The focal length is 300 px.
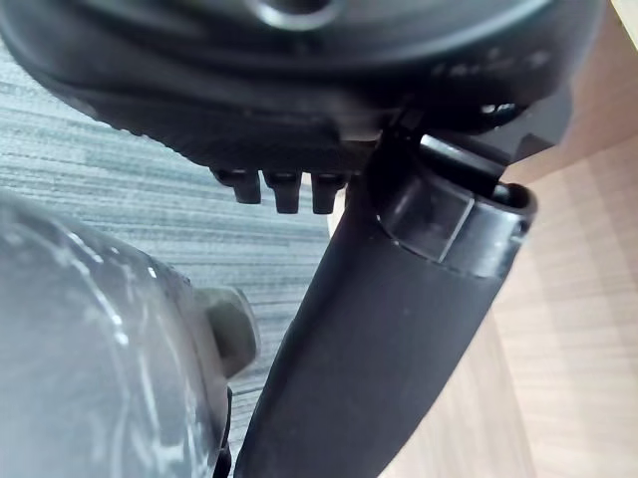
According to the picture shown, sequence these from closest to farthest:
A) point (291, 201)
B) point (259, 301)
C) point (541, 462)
point (291, 201)
point (259, 301)
point (541, 462)

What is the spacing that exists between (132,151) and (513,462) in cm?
83.7

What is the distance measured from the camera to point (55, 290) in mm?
62

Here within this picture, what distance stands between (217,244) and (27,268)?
41.1 cm

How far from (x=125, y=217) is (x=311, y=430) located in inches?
17.26

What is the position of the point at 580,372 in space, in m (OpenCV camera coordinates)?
(0.442, 0.206, 0.515)

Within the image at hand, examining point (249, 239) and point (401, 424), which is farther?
point (249, 239)

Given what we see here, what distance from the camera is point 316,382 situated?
0.061 metres

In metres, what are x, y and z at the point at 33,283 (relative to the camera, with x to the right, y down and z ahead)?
(-0.059, 0.006, 0.059)

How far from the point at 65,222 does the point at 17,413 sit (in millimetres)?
43

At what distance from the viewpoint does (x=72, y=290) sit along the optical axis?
6.4 centimetres

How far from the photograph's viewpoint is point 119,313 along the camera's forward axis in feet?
0.236

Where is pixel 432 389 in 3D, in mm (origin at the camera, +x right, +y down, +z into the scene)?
(21, 27, 60)

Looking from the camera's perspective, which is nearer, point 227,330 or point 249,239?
point 227,330

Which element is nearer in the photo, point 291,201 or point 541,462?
point 291,201

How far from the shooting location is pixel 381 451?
6.4cm

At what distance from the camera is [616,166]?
477 millimetres

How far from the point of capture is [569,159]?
51.4 cm

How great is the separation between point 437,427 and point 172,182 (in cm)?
57.3

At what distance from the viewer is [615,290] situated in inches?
18.86

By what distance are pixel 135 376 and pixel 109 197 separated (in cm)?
42.0

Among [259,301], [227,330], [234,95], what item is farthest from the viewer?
[259,301]

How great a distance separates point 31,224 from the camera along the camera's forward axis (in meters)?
0.064
